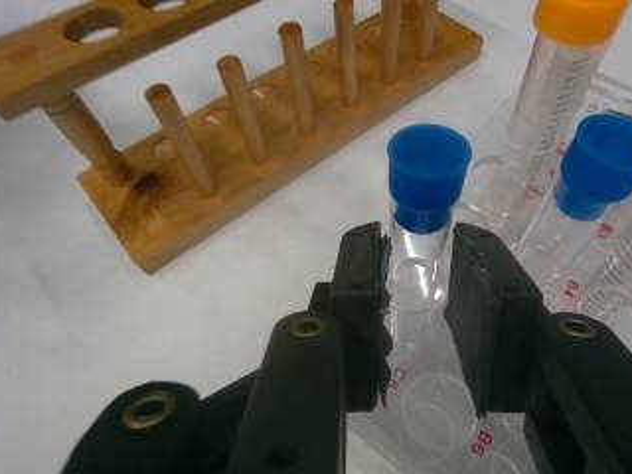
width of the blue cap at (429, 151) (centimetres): 1.2
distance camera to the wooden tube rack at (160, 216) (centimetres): 20.1
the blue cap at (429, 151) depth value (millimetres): 71
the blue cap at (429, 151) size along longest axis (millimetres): 18
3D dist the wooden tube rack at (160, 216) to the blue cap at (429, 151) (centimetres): 17.0
